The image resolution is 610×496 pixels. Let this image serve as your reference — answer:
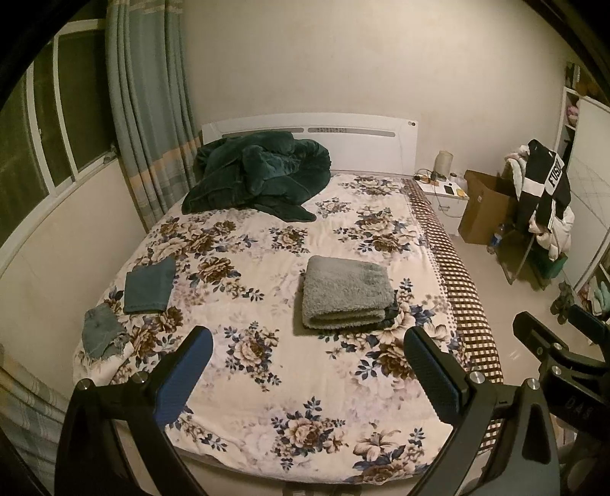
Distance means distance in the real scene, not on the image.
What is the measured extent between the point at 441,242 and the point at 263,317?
41.88 inches

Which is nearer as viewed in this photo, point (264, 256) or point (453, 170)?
point (264, 256)

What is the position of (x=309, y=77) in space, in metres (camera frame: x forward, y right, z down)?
(1.622, 0.053, -1.603)

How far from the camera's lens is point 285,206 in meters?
1.515

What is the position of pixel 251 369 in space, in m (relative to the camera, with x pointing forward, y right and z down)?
(0.776, -0.191, 0.397)

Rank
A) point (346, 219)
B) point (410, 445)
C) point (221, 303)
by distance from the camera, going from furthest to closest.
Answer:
point (346, 219)
point (221, 303)
point (410, 445)

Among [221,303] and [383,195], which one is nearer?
[221,303]

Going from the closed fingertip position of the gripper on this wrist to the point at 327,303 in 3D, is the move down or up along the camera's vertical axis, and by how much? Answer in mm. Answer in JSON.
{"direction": "down", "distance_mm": 116}

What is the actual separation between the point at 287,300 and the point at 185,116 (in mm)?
2108

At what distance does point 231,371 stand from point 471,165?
9.107ft

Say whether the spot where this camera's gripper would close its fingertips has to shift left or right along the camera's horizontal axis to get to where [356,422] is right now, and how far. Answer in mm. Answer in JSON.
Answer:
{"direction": "right", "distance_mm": 174}

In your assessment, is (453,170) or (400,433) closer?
(400,433)

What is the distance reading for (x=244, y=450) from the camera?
1.867 ft

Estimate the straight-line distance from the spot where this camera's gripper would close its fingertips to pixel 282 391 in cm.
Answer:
71.8

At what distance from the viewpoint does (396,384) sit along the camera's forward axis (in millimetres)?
696

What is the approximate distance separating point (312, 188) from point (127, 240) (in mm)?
1572

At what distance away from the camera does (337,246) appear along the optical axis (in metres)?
1.252

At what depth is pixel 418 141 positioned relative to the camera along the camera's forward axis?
1.880 m

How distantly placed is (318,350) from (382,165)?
1856mm

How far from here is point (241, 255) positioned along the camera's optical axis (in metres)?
1.234

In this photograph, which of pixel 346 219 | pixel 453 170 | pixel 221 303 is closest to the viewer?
pixel 221 303

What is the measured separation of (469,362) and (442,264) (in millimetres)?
544

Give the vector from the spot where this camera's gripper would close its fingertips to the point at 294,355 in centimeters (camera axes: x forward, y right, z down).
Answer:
(67.9, -3.5, 31.4)

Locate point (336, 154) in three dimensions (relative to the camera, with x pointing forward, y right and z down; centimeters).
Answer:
(203.9, 30.3, -98.3)

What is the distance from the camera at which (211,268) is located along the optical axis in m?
1.173

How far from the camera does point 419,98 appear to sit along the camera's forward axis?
1.589 metres

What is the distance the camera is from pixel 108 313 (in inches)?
35.62
